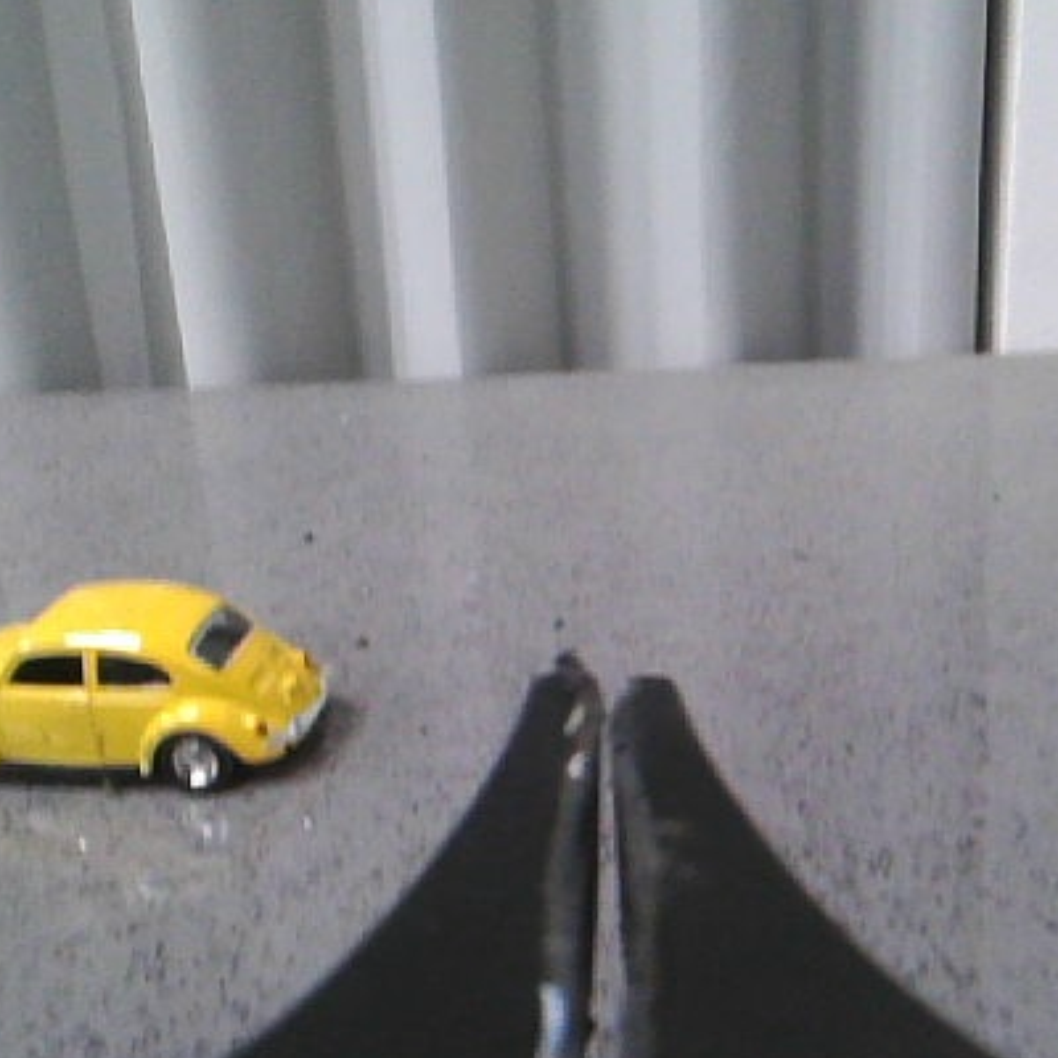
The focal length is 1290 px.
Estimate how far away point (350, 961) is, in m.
0.071
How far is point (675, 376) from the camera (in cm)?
65.7
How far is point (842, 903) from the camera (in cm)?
27.0
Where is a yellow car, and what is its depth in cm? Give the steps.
Location: (144, 675)
Edges: (106, 766), (109, 584)
Apparent span = sqrt((109 - 106)**2 + (766 - 584)**2) = 182 px
Physical span ~ 4.7 cm
Distance from the camera = focal length * physical span / apparent span = 1290 * 4.7 / 182 = 33.3 cm
